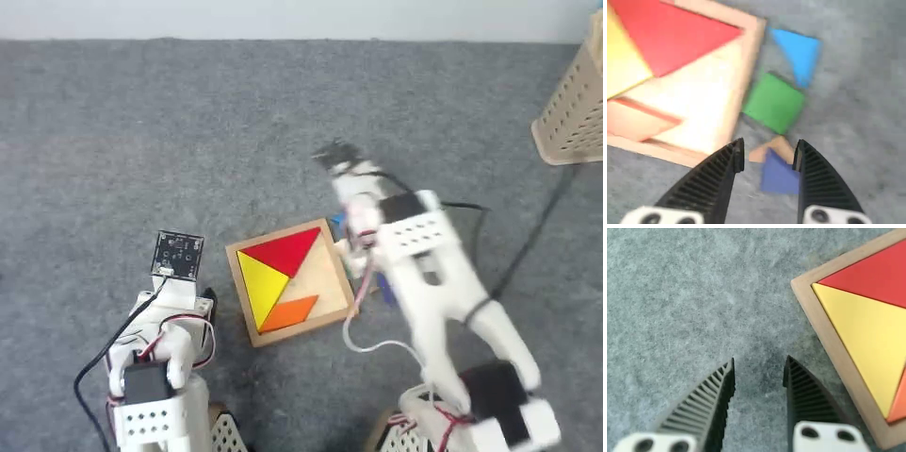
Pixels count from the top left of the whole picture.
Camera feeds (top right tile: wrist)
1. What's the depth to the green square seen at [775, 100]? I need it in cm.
15.8 cm
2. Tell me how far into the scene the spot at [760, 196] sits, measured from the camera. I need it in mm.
189 mm
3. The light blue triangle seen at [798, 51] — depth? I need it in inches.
5.9 in
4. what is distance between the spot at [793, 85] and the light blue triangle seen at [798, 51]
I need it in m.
0.027 m
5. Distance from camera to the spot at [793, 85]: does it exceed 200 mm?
no
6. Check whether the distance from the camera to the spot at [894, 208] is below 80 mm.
no
